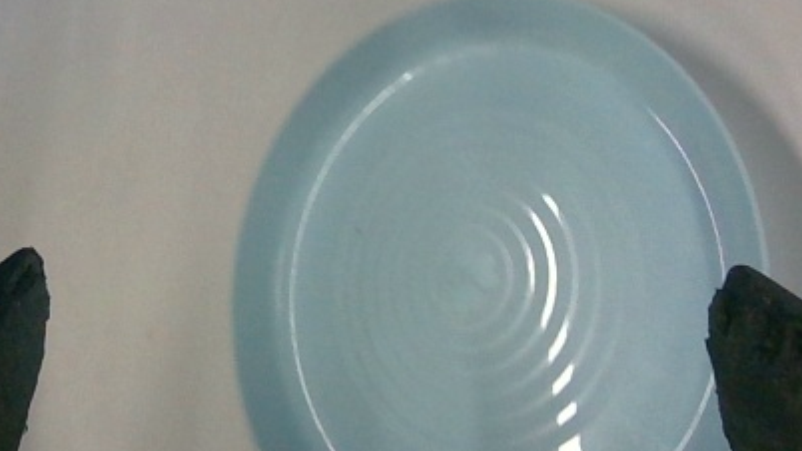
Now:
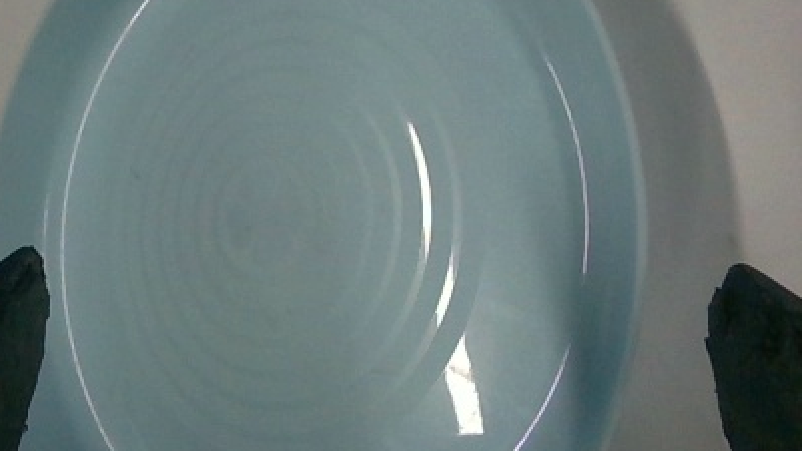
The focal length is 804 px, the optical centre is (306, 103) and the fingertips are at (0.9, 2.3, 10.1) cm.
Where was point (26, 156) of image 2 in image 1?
[272, 203]
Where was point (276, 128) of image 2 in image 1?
[475, 209]
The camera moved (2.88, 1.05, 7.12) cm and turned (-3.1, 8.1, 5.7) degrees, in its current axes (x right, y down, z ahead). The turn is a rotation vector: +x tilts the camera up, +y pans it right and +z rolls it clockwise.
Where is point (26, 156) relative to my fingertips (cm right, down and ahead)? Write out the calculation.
Same point in image 1: (272, 203)
Lens distortion: small
Corrected for the turn = (272, 203) rotated by (3.1, -8.1, -5.7) degrees = (165, 169)
Shift in x = 165 - 26 = 139 px
Pixels from centre = 165 - 306 = -141 px
Depth = (focal length × move right - pixels from centre × move ahead) / shift = (804 × 2.88 - (-141) × 7.12) / 139 = (2315.52 - (-1003.92)) / 139 = 3319.44 / 139 = 23.9 cm
Right of the camera = (x - centre x) × depth / focal length = (26 - 306) × 23.9 / 804 = -8.3 cm
Down from the camera = (y - centre y) × depth / focal length = (156 - 103) × 23.9 / 804 = 1.6 cm
From the fingertips = (right, down, depth) - fingertips = (-8.3, 1.6, 23.9) - (0.9, 2.3, 10.1) = (-9.2, -0.7, 13.8) cm
Between the fingers? no
